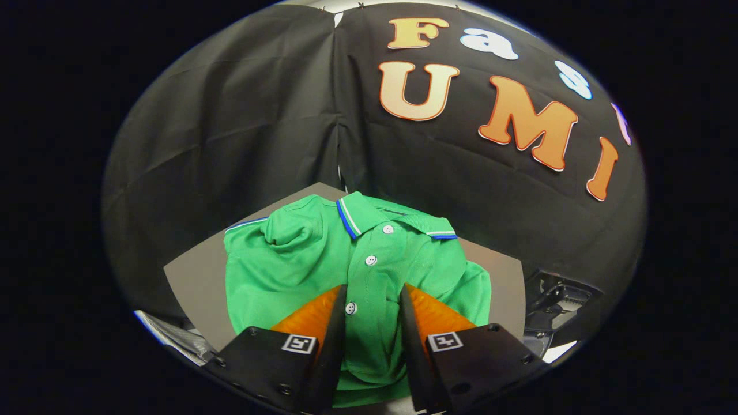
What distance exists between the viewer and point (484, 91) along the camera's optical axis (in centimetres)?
43.9

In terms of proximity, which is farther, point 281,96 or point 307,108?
point 307,108

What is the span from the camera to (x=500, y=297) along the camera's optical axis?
175mm

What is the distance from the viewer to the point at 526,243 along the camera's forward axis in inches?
23.80

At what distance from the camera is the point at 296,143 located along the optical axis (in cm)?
68.3

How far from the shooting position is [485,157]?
0.59m

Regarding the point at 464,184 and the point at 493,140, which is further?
the point at 464,184

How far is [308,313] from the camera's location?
3.64 inches

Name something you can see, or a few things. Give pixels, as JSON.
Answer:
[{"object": "grey table", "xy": [195, 283]}, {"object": "shirt", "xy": [300, 271]}, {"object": "collar", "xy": [351, 216]}]

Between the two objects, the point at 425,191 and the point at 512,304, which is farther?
the point at 425,191

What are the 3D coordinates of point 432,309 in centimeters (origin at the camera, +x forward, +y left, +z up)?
(9.8, -3.7, -7.2)

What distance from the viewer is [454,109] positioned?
1.820 ft

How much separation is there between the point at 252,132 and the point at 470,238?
1.03 m

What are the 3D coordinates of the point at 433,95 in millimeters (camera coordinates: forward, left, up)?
(558, -230, 519)

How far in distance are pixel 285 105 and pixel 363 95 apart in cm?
37.4

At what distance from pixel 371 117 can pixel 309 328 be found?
89.2 centimetres

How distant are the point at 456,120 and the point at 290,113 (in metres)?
0.64

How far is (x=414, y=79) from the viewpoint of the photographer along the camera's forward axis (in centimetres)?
54.3
